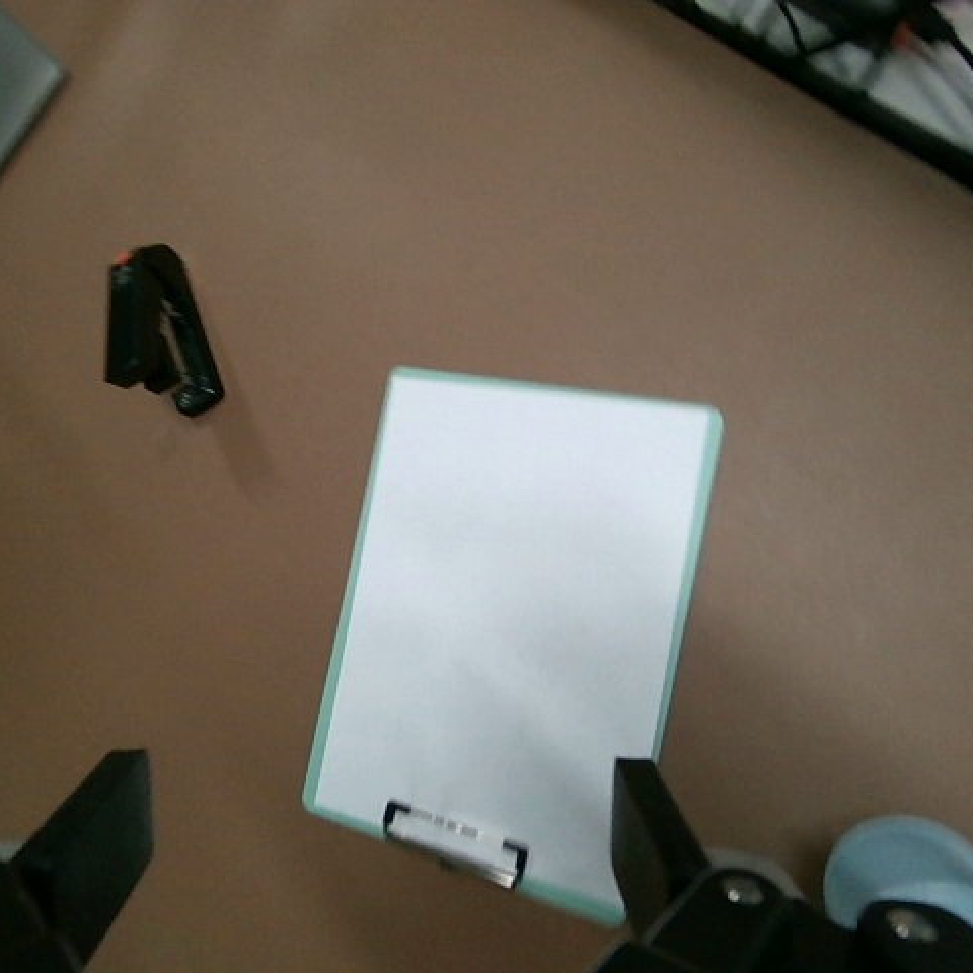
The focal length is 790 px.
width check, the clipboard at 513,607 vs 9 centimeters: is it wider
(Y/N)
Y
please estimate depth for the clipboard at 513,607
Close to 50 centimeters.
